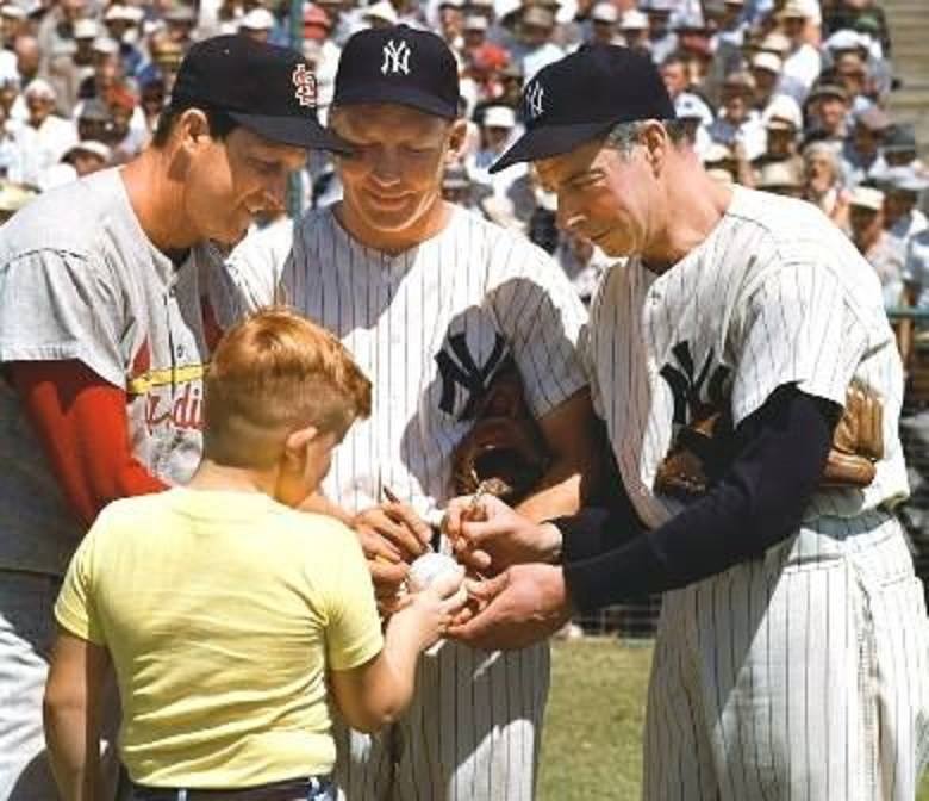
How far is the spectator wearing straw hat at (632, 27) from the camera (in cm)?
1532.0
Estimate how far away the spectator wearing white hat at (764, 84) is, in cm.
1486.7
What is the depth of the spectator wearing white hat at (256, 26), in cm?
1462.5
